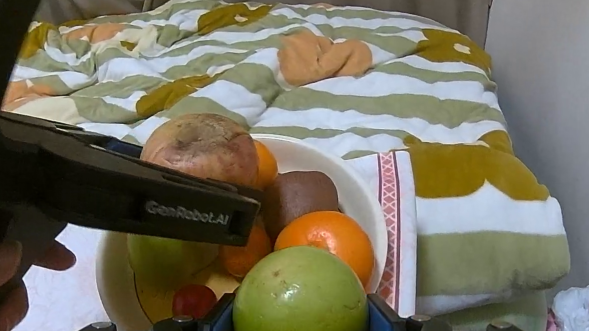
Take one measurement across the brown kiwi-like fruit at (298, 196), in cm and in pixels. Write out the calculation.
Real size ~ 5.1 cm
Edge pixels: (264, 212), (332, 181)
Size in the image = sqrt((332 - 264)**2 + (212 - 181)**2) = 75 px
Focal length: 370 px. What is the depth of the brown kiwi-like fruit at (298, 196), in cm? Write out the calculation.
Distance from the camera = focal length * real size / size in the image = 370 * 5.1 / 75 = 25.2 cm
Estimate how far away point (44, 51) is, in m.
0.849
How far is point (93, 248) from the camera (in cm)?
27.8
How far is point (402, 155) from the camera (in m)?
0.343
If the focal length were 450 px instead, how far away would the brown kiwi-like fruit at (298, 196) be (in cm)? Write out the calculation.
Distance from the camera = focal length * real size / size in the image = 450 * 5.1 / 75 = 30.6 cm
